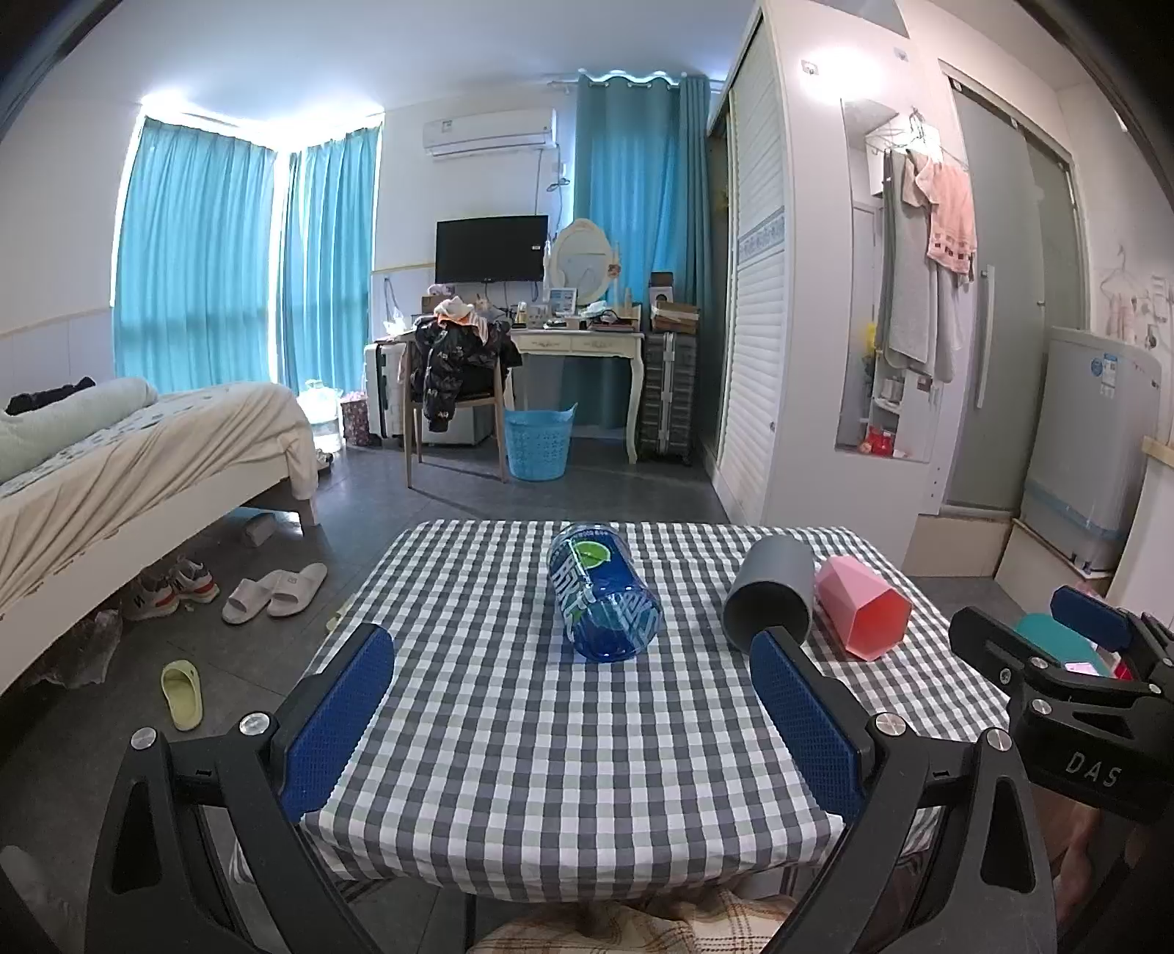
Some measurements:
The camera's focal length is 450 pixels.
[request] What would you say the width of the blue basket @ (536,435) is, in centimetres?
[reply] 30.1 centimetres
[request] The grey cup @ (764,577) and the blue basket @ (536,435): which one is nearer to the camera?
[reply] the grey cup
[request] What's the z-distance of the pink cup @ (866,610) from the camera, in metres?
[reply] 0.293 metres
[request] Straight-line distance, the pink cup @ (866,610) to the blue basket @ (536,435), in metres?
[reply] 1.893 metres
